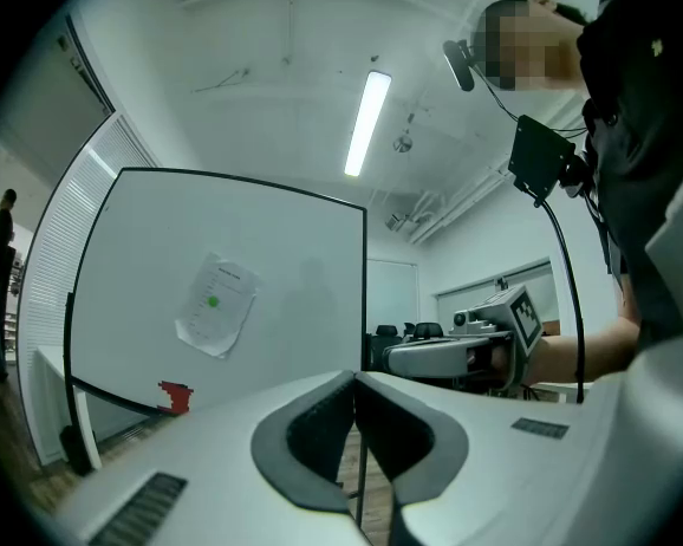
closer to camera: the paper at [215, 305] or the spot at [391, 288]?
=> paper at [215, 305]
Determine the distance from the paper at [215, 305] to the spot at [377, 219]. [metres]
=> 3.38
Give me the difference in range between the spot at [389, 283] and the spot at [329, 340], the first being farther. [metres]
=> 2.57
The spot at [251, 157] vs the spot at [466, 323], which is nearer the lens?
=> spot at [466, 323]
For the log: distance between the spot at [391, 288] and the spot at [329, 340], in metres?
=> 2.72
